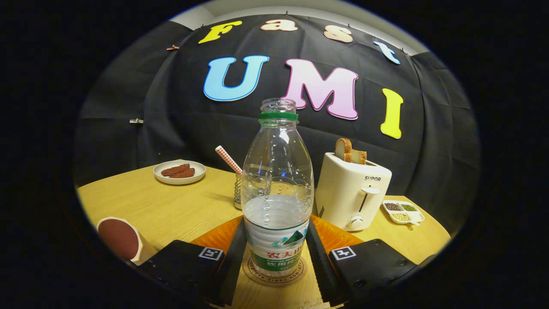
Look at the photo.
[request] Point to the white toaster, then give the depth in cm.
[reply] <354, 193>, 20.9 centimetres
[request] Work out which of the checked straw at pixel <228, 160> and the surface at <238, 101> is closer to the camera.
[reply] The checked straw at pixel <228, 160>
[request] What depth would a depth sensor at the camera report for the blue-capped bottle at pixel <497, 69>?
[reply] There isn't a blue-capped bottle in this view.
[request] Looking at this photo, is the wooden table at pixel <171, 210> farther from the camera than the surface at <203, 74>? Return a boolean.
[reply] False
